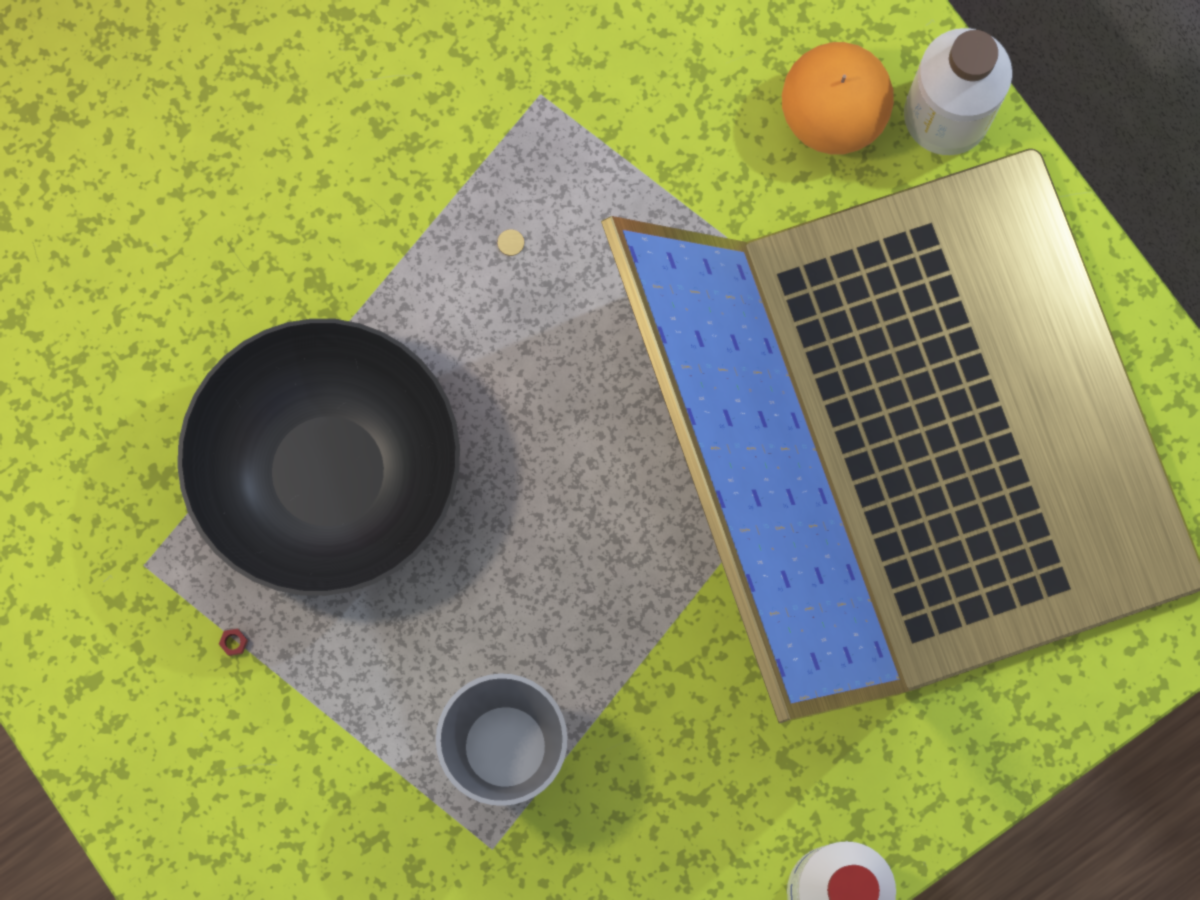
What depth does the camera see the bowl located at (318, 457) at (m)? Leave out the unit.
1.63
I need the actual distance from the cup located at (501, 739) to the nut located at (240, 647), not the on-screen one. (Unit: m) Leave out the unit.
0.18
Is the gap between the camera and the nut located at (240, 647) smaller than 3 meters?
Yes
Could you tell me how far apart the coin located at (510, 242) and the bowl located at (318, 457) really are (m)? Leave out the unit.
0.20
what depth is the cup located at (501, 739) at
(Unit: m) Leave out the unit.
1.59
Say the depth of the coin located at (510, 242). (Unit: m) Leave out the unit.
1.66
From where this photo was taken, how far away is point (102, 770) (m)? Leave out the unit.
1.59
